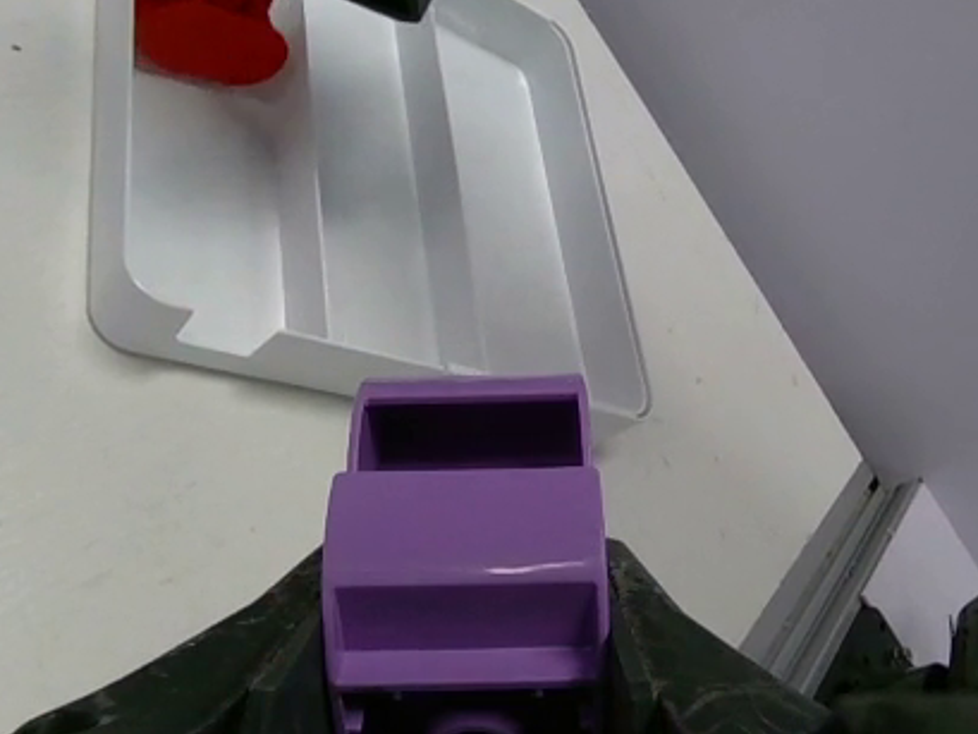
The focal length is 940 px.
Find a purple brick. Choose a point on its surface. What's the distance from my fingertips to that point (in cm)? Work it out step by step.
Where the fingertips would meet: pixel (481, 557), depth ≈ 14.9 cm
Purple brick: pixel (467, 555), depth ≈ 10.5 cm
Forward = object depth - fingertip depth = 10.5 - 14.9 = -4.4 cm
Right of the fingertips ≈ 0.0 cm
Down from the fingertips ≈ -0.5 cm
Straight-line distance = sqrt(forward^2 + right^2 + down^2) = sqrt((-4.4)^2 + 0.0^2 + (-0.5)^2) = 4.4 cm
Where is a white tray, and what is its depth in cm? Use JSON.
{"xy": [381, 213], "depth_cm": 45.7}
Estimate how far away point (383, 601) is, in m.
0.104
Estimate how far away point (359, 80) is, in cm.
48.4
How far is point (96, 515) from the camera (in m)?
0.313
